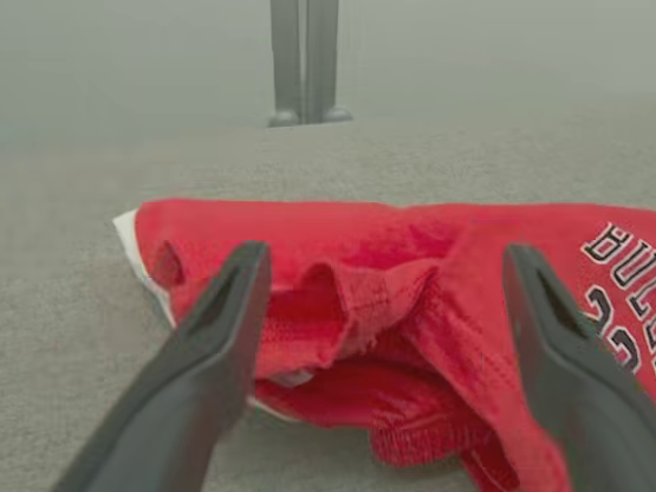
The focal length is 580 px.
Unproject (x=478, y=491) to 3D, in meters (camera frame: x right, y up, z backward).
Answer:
(0.052, -0.085, -0.198)

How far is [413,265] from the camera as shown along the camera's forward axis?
18.4 centimetres

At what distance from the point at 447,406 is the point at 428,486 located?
0.04 metres

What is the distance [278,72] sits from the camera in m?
0.70

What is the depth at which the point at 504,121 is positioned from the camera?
446 mm

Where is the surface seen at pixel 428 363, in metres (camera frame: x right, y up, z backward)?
(0.033, -0.038, -0.187)

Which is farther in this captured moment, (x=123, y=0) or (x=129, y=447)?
(x=123, y=0)

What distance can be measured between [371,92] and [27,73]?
0.40 metres

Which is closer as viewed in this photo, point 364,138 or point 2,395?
point 2,395

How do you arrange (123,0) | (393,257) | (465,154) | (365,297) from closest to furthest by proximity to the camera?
(365,297) → (393,257) → (465,154) → (123,0)

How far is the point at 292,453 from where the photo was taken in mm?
209

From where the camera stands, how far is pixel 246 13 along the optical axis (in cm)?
65.3

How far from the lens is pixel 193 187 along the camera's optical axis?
348 mm

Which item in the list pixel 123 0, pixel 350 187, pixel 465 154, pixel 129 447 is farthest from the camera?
pixel 123 0

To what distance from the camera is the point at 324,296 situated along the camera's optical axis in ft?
0.49

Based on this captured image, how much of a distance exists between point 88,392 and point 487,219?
0.538 ft

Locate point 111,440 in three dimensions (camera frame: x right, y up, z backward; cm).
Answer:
(-2.4, -2.2, -6.8)

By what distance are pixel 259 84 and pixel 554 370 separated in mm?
673

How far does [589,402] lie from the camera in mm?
73

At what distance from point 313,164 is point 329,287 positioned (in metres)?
0.23

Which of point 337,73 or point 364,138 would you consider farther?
point 337,73

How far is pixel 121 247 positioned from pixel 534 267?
243 mm

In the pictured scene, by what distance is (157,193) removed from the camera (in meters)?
0.34
